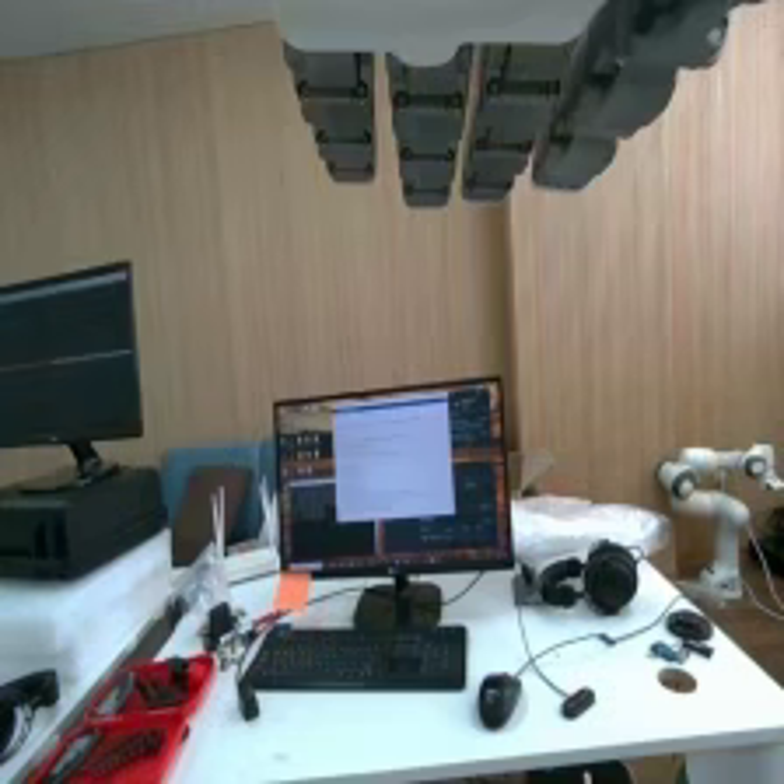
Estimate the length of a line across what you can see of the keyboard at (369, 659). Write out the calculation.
True size ≈ 41.9 cm
Edges: (257, 659), (463, 659)
Size in the image = 463 - 257 = 206 px
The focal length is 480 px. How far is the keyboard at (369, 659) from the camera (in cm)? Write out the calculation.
Depth = focal length · true size / size in the image = 480 · 41.9 / 206 = 97.6 cm
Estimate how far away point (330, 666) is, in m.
0.936
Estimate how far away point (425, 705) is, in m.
0.835
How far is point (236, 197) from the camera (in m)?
2.707
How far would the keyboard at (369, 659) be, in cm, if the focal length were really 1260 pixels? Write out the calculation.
Depth = focal length · true size / size in the image = 1260 · 41.9 / 206 = 256.3 cm
